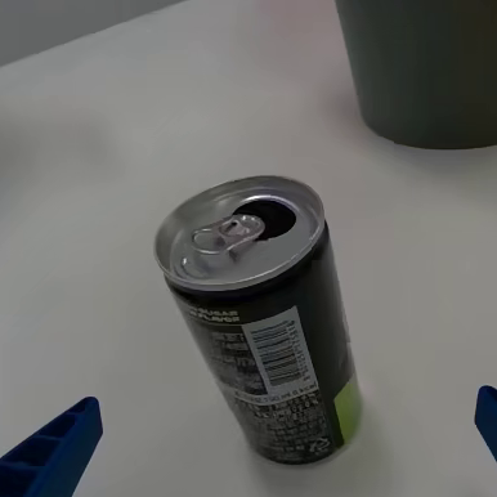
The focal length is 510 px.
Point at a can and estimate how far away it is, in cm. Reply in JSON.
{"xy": [259, 283], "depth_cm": 13.4}
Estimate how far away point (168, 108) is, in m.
0.50
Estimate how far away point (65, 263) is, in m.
0.33
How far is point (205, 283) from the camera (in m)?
0.14
